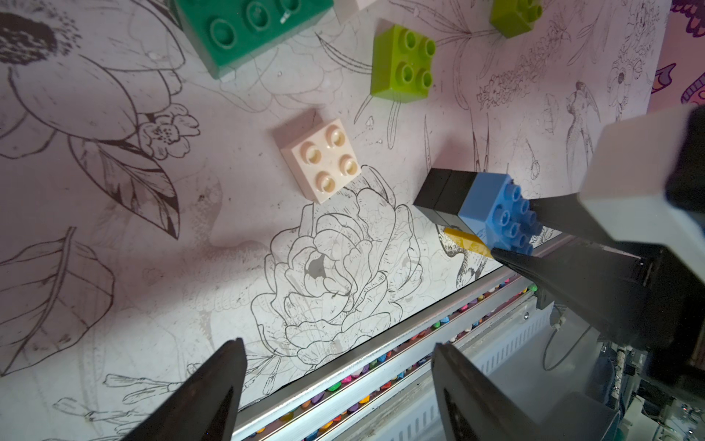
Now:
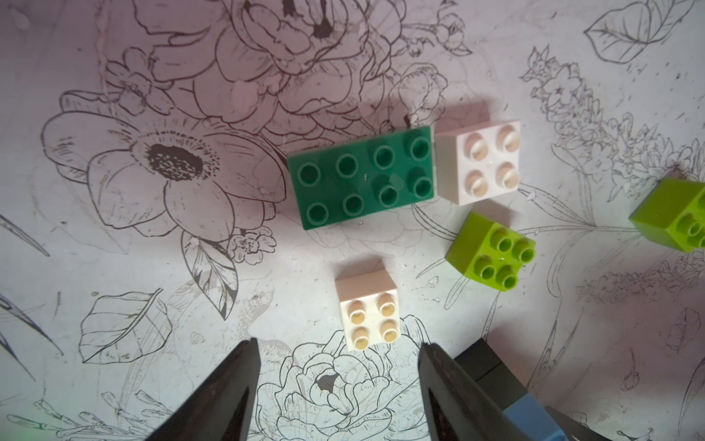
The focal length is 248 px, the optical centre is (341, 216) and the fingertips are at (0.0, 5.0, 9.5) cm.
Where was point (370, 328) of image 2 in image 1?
[330, 171]
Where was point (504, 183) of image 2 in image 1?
out of view
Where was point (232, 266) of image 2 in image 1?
[157, 167]
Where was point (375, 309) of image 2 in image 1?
[327, 146]
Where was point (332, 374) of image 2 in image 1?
[319, 257]
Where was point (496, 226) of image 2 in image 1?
[398, 28]
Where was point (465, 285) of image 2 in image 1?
[397, 119]
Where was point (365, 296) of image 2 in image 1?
[313, 135]
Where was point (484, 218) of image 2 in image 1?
[387, 30]
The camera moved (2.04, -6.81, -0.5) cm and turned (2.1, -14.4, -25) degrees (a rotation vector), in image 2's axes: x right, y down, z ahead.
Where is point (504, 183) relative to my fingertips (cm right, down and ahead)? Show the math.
In image 1: out of view, so can't triangulate
Depth ~ 11.9 cm
Right of the camera = (x - centre x) * depth / focal length = (504 - 341) * 11.9 / 248 = 7.8 cm
Down from the camera = (y - centre y) * depth / focal length = (183 - 216) * 11.9 / 248 = -1.6 cm
Offset = (right, down, depth) - fingertips = (7.8, -1.6, 11.9) - (0.0, 5.0, 9.5) = (7.8, -6.6, 2.4) cm
Between the fingers? no
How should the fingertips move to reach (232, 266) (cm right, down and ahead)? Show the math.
In image 1: (157, 167)
Lens distortion: small
Without the rotation = (157, 167) rotated by (-2.1, 14.4, 25) degrees = (269, 130)
Parallax in y = 130 - 266 = -136 px
Pixels from centre = 130 - 216 = -86 px
Depth = (focal length * move down - pixels from centre * move ahead) / parallax = (248 * (-6.81) - (-86) * (-0.5)) / (-136) = (-1688.88 - 43) / (-136) = -1731.88 / (-136) = 12.7 cm
Right of the camera ~ -5.6 cm
Down from the camera ~ 2.4 cm
Offset = (right, down, depth) - fingertips = (-5.6, 2.4, 12.7) - (0.0, 5.0, 9.5) = (-5.6, -2.6, 3.2) cm
Between the fingers? no
